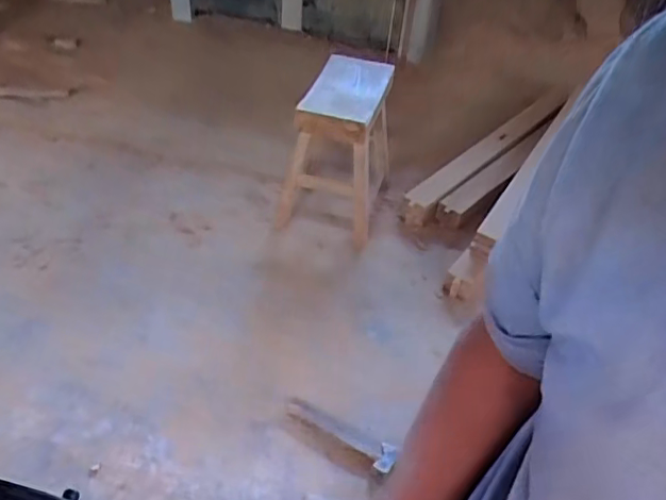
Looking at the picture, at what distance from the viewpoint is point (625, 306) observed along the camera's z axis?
22.1 cm

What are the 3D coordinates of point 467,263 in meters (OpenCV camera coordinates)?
(0.387, 0.038, 1.724)

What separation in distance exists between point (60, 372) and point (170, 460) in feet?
1.30

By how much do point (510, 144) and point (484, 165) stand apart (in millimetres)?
129

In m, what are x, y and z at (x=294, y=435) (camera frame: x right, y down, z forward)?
(-0.098, 0.470, 1.519)

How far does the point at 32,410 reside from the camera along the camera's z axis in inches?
63.00

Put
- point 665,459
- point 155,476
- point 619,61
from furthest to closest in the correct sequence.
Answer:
point 155,476
point 619,61
point 665,459

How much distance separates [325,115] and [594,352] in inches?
53.14

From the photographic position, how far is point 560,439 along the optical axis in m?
0.26

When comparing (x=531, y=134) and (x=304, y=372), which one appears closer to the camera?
(x=304, y=372)

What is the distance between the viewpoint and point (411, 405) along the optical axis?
58.96 inches

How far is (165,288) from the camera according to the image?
178.3 centimetres

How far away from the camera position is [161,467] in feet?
4.73

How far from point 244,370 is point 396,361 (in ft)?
1.49

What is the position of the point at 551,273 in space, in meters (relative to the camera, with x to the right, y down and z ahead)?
(0.096, 0.010, 0.263)

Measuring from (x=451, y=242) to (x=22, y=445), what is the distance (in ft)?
4.22

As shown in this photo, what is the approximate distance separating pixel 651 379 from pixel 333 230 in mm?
1656

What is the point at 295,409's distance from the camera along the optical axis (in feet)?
5.10

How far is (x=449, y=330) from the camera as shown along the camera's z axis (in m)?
1.82

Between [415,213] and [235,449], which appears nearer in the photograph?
[235,449]

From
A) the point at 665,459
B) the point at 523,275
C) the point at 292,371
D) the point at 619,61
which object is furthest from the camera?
the point at 292,371

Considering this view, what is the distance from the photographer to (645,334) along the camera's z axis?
211 mm

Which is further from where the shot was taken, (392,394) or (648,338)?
(392,394)
